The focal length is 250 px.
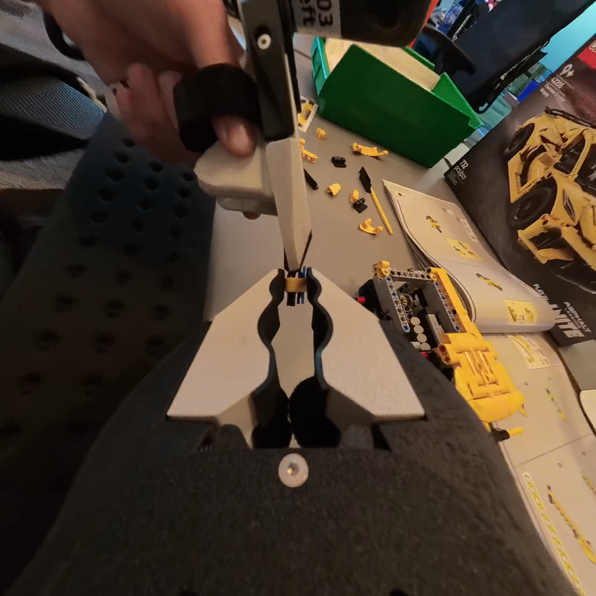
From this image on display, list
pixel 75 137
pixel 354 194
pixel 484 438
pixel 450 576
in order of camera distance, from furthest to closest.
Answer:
pixel 354 194 → pixel 75 137 → pixel 484 438 → pixel 450 576

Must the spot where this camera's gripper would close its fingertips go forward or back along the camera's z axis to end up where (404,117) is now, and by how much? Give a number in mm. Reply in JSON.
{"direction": "forward", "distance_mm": 275}

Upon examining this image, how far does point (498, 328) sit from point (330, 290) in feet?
0.976

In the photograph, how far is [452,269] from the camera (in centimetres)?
31.6

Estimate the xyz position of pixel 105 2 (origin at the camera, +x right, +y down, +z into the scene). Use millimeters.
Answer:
(-91, -140, 118)

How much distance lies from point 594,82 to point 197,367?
0.614 m

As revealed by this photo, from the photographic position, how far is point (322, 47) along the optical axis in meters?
0.437

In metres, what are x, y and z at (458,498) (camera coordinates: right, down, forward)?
(0.029, 0.037, 0.046)

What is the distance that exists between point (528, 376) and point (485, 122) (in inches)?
153.59

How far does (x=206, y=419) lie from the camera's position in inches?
2.48

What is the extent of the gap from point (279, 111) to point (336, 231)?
19.5cm

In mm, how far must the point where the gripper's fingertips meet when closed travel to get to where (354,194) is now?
238

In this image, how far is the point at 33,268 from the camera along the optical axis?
0.140 metres

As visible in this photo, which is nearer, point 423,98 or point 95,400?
point 95,400

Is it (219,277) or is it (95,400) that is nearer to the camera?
(95,400)

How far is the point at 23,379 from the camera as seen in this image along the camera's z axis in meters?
0.117

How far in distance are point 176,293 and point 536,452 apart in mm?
376

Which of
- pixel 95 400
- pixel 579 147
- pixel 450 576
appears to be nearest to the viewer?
pixel 450 576

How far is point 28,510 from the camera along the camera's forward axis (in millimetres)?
100

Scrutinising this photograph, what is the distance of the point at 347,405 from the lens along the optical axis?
2.62 inches

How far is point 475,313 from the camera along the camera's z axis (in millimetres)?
273

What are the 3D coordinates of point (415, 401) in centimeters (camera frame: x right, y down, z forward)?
(3.1, 2.8, 6.7)

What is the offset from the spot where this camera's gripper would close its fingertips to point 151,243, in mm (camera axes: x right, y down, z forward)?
(-102, -23, 23)

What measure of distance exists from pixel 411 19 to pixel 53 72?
33.8 cm

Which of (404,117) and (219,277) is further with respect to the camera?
(404,117)

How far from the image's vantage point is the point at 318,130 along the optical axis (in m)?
0.385

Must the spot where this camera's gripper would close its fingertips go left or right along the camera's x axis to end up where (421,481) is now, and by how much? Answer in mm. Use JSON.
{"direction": "right", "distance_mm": 24}
